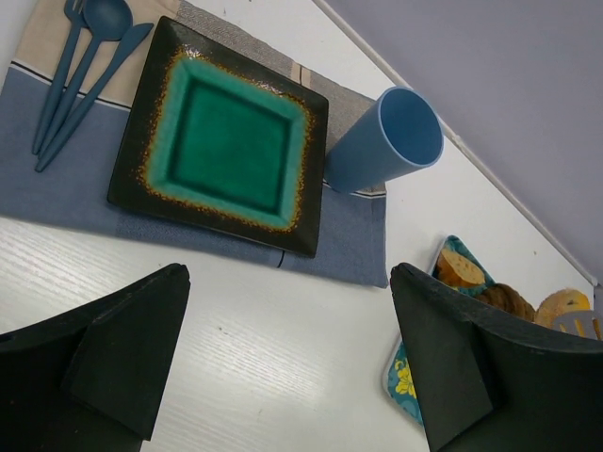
### Estimate the camera's range to the blue cup. [millimetres] Roughly is fine. Leave out the unit.
343

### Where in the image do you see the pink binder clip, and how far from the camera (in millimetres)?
not found

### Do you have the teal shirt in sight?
no

